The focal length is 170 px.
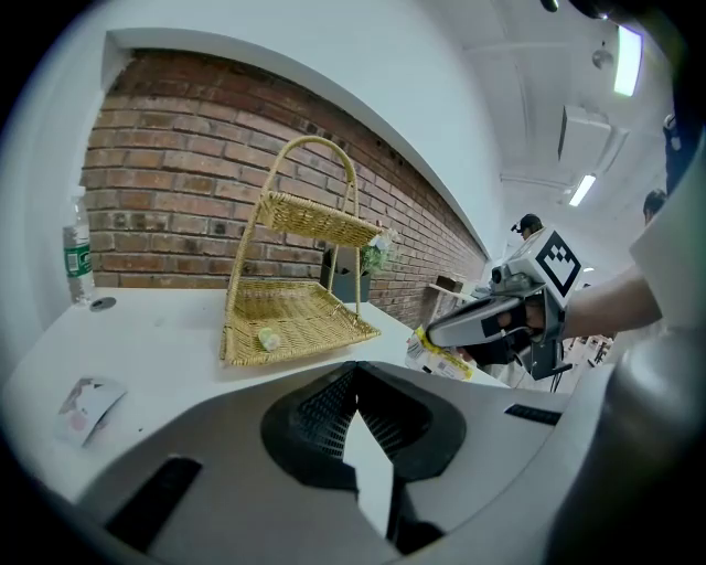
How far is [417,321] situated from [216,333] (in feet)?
5.383

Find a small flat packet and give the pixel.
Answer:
(85, 398)

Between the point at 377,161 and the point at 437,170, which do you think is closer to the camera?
the point at 377,161

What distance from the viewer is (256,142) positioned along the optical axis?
14.97 inches

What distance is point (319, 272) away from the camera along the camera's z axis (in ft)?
2.263

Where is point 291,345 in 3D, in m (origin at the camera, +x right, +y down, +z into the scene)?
(-0.094, 0.097, 0.234)

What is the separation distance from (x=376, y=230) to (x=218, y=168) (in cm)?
50.9

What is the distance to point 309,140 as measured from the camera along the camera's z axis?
20.5 centimetres

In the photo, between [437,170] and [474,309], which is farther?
[437,170]

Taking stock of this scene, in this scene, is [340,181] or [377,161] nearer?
[340,181]

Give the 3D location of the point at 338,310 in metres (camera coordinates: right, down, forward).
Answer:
(-0.034, 0.062, 0.354)

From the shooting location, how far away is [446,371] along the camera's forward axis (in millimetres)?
150

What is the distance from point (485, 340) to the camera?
0.137 m

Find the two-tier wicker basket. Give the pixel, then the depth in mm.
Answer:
(290, 321), 298 mm

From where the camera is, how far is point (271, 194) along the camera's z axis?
0.441 ft

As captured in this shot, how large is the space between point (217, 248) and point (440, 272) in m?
1.732

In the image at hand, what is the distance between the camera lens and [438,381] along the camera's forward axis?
6.8cm

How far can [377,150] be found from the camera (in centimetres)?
66.1

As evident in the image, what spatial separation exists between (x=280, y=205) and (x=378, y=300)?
3.061 ft
